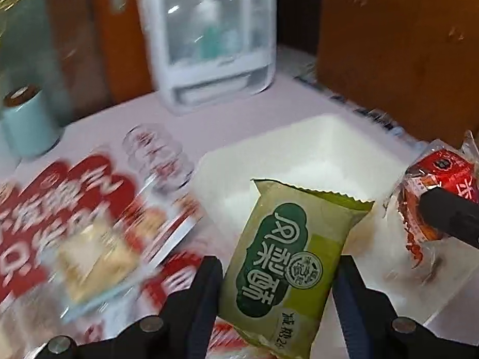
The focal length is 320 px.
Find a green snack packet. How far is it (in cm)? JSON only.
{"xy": [278, 278], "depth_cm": 11.0}
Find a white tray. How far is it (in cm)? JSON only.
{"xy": [319, 153], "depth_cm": 51.9}
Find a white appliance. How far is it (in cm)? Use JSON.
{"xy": [210, 18], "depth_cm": 57.4}
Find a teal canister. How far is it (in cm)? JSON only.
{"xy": [29, 120], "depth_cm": 48.3}
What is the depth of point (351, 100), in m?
2.217
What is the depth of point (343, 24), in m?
1.964
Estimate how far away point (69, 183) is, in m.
0.479
